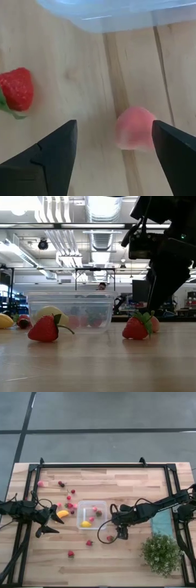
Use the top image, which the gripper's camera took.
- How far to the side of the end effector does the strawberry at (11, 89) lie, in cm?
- That's 7.5 centimeters to the left.
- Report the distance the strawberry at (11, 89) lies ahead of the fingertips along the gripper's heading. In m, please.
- About 0.023 meters, forward only.
